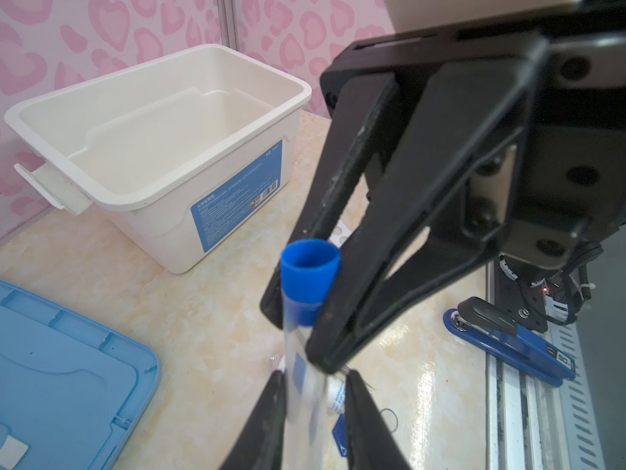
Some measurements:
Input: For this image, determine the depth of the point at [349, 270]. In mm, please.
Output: 67 mm.
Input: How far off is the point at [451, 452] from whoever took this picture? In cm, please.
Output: 30.0 cm.
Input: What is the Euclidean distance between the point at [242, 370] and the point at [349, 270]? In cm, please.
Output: 31.4 cm.
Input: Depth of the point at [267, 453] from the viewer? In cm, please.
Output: 6.2 cm.
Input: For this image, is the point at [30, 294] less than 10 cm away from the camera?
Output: No.
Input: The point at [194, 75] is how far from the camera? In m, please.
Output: 0.467 m.
